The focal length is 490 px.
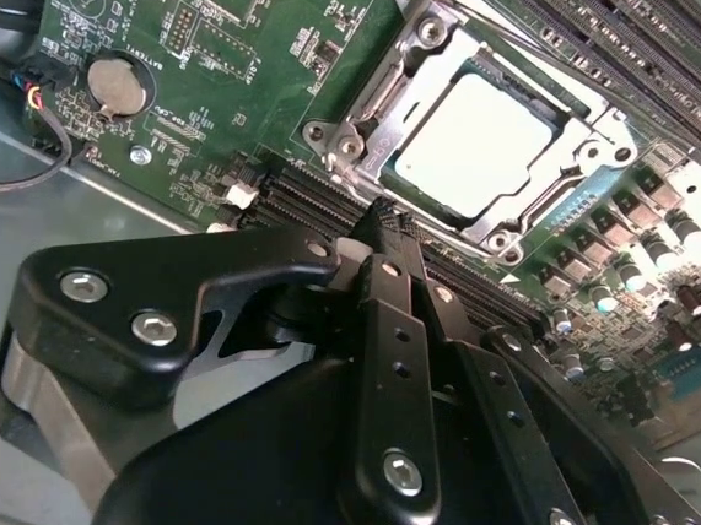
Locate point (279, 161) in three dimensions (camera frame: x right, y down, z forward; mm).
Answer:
(-26, -38, 181)

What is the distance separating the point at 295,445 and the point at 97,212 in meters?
0.151

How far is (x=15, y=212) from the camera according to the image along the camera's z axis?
0.164 metres

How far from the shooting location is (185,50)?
16.3 cm

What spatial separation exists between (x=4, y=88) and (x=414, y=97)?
0.524ft

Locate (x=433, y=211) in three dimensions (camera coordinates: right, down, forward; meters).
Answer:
(0.032, -0.020, 0.189)

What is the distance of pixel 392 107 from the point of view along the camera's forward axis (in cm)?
16.1

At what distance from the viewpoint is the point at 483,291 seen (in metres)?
0.212

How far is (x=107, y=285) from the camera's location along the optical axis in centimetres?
7.4

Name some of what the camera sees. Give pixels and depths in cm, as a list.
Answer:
- grey metal cpu cover (373, 98): 16.0 cm
- green motherboard (208, 43): 16.1 cm
- pale silver-grey cpu (484, 135): 16.3 cm

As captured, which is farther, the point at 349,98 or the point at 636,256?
the point at 636,256

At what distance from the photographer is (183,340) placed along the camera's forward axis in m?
0.072

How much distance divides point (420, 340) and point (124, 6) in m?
0.145

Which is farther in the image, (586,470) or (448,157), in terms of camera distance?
(448,157)

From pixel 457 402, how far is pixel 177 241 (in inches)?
2.37

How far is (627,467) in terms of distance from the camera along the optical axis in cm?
8.7

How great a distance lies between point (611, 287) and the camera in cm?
20.7

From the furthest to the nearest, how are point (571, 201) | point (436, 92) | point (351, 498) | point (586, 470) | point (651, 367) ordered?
point (651, 367) → point (571, 201) → point (436, 92) → point (586, 470) → point (351, 498)
